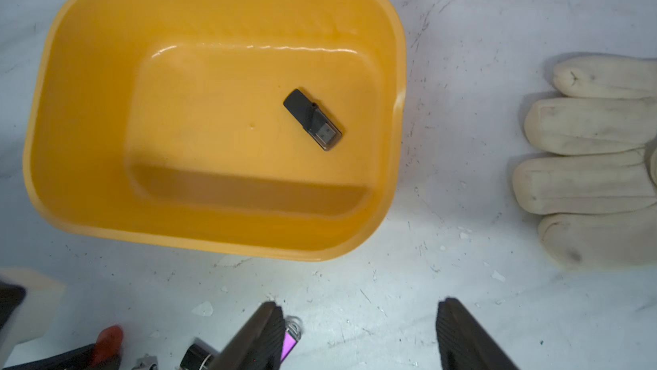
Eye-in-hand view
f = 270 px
how far do the fingers have to go forward to get to the box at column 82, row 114
Use inches. approximately 5.2 inches
how far do the fingers have to go forward to get to the black flash drive
Use inches. approximately 5.7 inches
how far do the fingers have to go forward to get to the worn work glove
Use inches. approximately 4.4 inches
Horizontal and vertical move so the jaws point at the black flash drive (inches)? 1.5 inches to the left; 0.8 inches up
alignment move for the worn work glove (inches)? 7.4 inches to the right; 0.2 inches up
According to the camera on the gripper, do we move up or down to point at the box? up
Which side of the fingers is the box on, and how far over (inches)? 8.3 inches to the left
